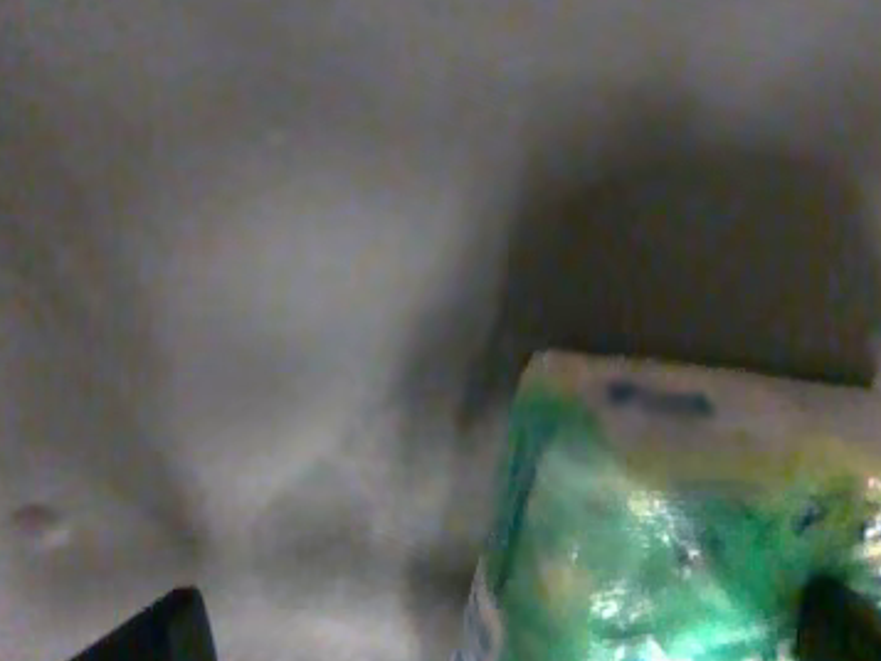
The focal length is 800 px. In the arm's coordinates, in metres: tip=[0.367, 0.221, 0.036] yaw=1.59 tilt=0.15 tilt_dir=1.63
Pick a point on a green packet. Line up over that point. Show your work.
Green packet: pixel (702, 482)
Going straight down, the gripper lands at: (502, 627)
Error right in the image ≈ 0.017 m
Error up in the image ≈ 0.026 m
Image right, in the arm's axes = (cos(yaw), sin(yaw)) = (cos(1.59), sin(1.59)) = (-0.019, 1.000)
Image up, in the arm's axes = (-sin(yaw), cos(yaw)) = (-1.000, -0.019)
Move = error right * image right + error up * image up = 0.017 * (-0.019, 1.000) + 0.026 * (-1.000, -0.019) = (-0.026, 0.017) m
New position = tip + move = (0.367, 0.221) + (-0.026, 0.017) = (0.341, 0.238) m
Length of the move = sqrt((-0.026)^2 + 0.017^2) = 0.031 m
Lined up before the move (within 0.02 m)? 0.031 >= 0.02, so no
